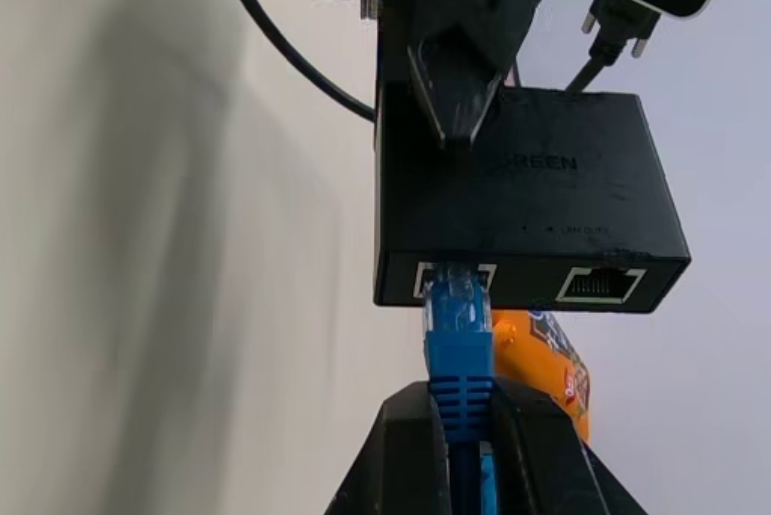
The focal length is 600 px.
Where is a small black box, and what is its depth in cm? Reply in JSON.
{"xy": [560, 206], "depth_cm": 11.0}
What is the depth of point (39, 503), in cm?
14.0
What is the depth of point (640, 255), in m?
0.108
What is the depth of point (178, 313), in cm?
20.2
